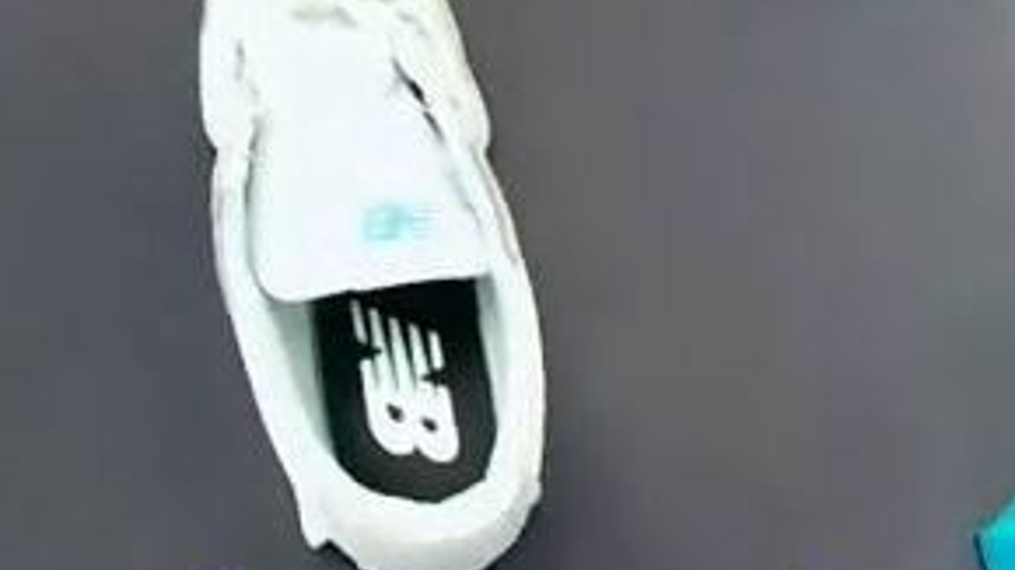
Estimate the real-world distance between the white tongue tag at (x=355, y=201) and the insole at (x=404, y=351). Report lengths in centimeters. Return JSON. Answer: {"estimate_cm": 6.9}
Any idea how wide the white tongue tag is (centimeters)? Return JSON. Answer: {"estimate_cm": 6.0}
Which is closer to where the photo was taken from, the white tongue tag or the insole at (x=404, y=351)? Return JSON. Answer: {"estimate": "white tongue tag"}
